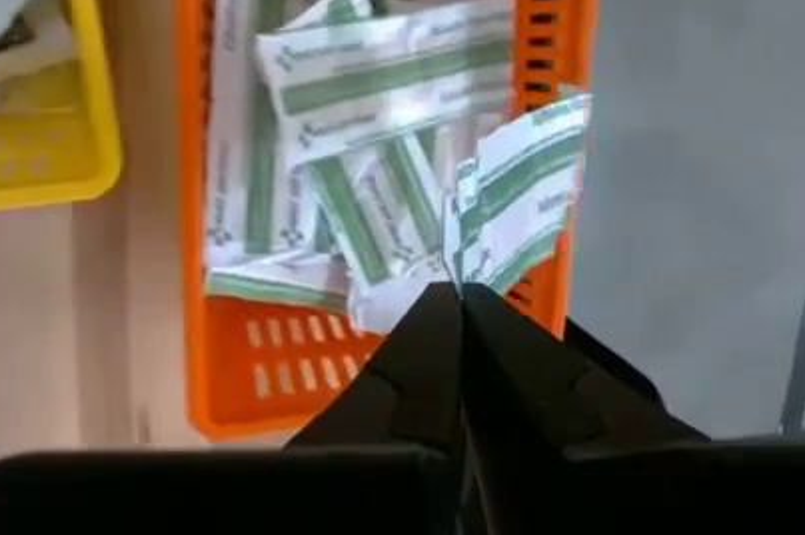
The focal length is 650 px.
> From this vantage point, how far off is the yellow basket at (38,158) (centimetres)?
I'd estimate 16.5 centimetres.
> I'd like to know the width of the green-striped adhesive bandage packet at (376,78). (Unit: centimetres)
About 3.2 centimetres across.
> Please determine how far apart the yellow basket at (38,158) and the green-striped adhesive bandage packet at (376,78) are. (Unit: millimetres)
Approximately 90 millimetres.
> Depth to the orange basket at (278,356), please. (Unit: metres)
It's roughly 0.205 metres from the lens.
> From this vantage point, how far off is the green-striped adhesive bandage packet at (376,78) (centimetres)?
Approximately 17.7 centimetres.
